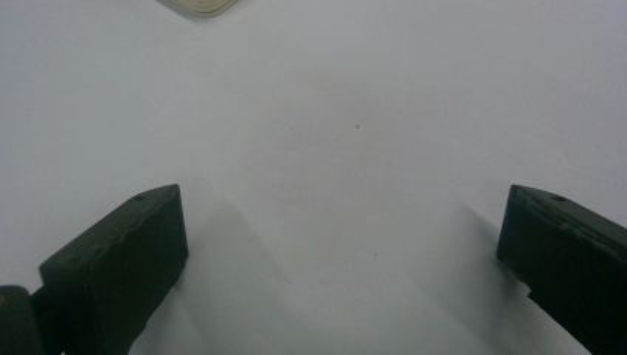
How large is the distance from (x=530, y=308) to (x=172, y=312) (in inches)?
3.94

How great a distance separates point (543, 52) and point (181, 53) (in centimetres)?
15.3

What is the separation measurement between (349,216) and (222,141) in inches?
2.04

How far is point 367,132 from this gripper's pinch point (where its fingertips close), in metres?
0.025

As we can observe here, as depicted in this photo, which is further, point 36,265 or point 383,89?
point 383,89

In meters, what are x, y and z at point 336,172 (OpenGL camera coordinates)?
(0.008, 0.002, -0.109)

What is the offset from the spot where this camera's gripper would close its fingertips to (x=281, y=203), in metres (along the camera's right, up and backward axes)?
(-0.019, -0.002, 0.009)

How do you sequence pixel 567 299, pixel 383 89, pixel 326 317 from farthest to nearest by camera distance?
pixel 383 89, pixel 326 317, pixel 567 299

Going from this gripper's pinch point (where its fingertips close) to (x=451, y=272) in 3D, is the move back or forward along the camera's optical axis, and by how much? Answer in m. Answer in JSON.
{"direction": "back", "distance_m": 0.018}

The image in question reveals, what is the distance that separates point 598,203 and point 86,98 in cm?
18.6

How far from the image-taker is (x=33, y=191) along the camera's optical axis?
4.13 inches

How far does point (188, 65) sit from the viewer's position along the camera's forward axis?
13.1cm

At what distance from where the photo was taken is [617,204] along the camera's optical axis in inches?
4.10

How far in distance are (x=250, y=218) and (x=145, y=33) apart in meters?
0.100

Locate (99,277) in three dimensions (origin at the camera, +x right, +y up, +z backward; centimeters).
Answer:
(-3.6, -1.7, -5.4)

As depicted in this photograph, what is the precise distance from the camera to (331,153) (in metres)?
0.112

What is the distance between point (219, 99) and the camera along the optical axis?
0.123 metres

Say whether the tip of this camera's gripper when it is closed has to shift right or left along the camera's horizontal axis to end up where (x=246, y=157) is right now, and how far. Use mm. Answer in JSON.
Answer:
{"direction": "left", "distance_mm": 32}

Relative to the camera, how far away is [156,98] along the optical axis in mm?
123

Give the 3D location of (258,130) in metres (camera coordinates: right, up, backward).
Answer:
(-0.020, 0.017, -0.116)

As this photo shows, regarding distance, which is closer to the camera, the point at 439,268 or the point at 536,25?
the point at 439,268

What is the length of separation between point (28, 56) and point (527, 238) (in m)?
0.189

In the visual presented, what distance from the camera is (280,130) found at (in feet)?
0.381

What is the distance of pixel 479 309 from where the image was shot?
0.090 m

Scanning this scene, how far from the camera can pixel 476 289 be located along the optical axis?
9.2 cm

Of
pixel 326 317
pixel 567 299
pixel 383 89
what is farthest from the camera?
pixel 383 89
